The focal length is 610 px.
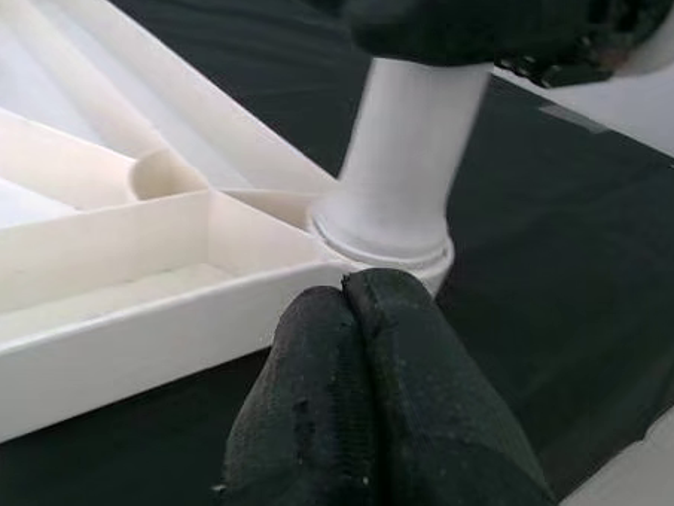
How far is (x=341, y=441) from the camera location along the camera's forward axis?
0.204 ft

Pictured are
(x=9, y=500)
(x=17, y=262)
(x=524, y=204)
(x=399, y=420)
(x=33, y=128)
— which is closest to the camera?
(x=399, y=420)

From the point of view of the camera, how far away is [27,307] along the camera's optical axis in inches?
7.69

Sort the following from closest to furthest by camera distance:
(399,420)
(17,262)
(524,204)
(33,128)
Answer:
1. (399,420)
2. (17,262)
3. (33,128)
4. (524,204)

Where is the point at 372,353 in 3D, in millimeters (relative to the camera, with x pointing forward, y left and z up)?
(74, -4, -12)

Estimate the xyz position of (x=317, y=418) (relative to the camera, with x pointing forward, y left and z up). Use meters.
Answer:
(0.064, 0.002, -0.017)

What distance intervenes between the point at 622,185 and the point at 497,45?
296 millimetres

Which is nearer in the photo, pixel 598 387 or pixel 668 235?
pixel 598 387

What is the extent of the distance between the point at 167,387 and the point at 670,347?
23.2 centimetres

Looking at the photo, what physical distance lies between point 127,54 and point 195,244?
8.42 inches

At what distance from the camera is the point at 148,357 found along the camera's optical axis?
171mm

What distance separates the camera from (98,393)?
16.7 centimetres

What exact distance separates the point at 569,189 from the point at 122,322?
314 millimetres

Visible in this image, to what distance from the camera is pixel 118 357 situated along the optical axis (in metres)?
0.164

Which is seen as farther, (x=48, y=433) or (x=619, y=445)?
(x=619, y=445)

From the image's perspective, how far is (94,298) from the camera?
207 mm

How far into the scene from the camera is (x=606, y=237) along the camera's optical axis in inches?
13.60

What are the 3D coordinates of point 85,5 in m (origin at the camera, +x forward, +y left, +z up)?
(0.425, 0.183, 0.180)

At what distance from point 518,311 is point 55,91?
0.912 ft

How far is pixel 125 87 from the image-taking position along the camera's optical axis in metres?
0.366

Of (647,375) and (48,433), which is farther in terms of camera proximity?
(647,375)

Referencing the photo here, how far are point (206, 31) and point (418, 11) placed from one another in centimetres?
39.5

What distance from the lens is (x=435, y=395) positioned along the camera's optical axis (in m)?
0.066
